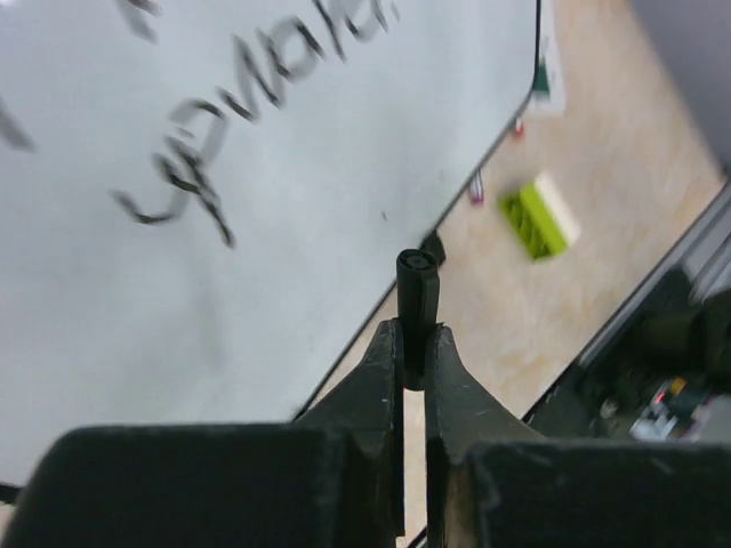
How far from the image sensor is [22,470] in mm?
182

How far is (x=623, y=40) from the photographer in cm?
51.8

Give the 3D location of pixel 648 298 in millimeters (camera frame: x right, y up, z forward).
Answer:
(286, -25, 471)

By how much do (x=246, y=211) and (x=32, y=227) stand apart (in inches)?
3.12

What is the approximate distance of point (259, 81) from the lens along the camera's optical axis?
0.640ft

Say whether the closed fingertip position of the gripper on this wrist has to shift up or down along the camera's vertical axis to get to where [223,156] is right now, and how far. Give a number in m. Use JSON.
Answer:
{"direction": "up", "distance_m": 0.064}

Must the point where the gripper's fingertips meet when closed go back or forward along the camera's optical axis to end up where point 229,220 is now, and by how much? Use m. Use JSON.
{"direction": "forward", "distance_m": 0.062}

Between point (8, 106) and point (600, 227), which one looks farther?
point (600, 227)

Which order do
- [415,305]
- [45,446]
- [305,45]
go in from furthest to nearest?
[305,45]
[45,446]
[415,305]

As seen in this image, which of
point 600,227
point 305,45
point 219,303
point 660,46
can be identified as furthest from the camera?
point 660,46

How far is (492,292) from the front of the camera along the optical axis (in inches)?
16.11

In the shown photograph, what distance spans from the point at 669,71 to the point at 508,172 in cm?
33.5

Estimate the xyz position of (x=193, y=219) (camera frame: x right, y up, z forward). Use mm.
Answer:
(-65, 21, 197)

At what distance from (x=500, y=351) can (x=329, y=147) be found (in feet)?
0.800

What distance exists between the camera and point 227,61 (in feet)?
0.595

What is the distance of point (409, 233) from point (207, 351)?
0.163 metres

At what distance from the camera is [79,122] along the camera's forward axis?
15.2 centimetres

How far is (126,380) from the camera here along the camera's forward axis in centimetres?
20.2

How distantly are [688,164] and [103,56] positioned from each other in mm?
594

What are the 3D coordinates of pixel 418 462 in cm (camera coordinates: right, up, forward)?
(1.2, -4.3, 11.2)

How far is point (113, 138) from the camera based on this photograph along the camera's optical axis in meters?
0.161

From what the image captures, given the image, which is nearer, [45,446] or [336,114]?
[45,446]

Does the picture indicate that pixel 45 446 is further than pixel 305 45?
No

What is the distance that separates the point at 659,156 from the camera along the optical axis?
1.690 feet

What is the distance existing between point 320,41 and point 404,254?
0.121 m

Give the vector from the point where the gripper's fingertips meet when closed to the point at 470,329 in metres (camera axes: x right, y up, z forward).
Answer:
(0.071, -0.026, 0.248)

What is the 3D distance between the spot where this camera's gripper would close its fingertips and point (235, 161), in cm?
10.6
